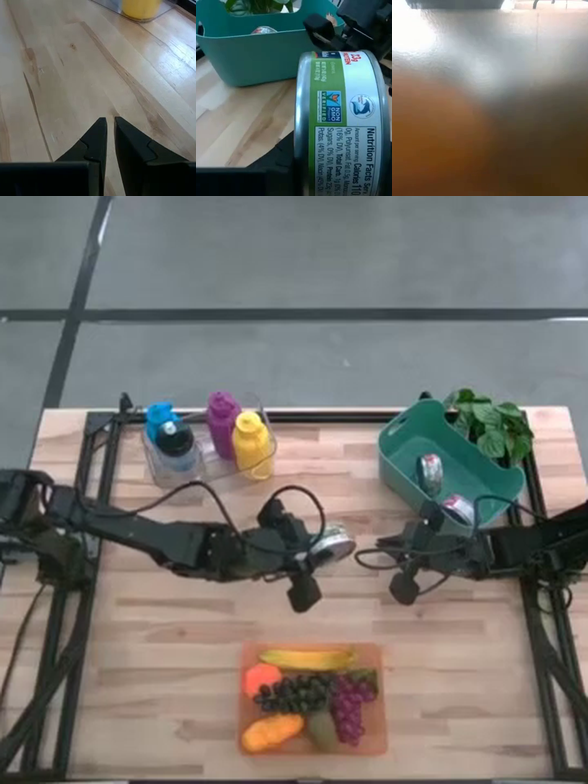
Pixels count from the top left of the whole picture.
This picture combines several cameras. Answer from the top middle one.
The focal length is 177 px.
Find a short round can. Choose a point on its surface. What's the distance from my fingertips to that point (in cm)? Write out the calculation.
Where the fingertips would meet: pixel (331, 130), depth: about 11.0 cm
Short round can: pixel (343, 120), depth: about 6.1 cm
Forward = object depth - fingertip depth = 6.1 - 11.0 = -4.9 cm
Right of the fingertips: about 0.0 cm
Down from the fingertips: about -1.2 cm
Distance = sqrt(forward^2 + right^2 + down^2) = sqrt((-4.9)^2 + 0.0^2 + (-1.2)^2) = 5.0 cm
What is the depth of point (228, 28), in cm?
40.0
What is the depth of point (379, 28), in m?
0.19
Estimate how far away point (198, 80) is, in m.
0.36
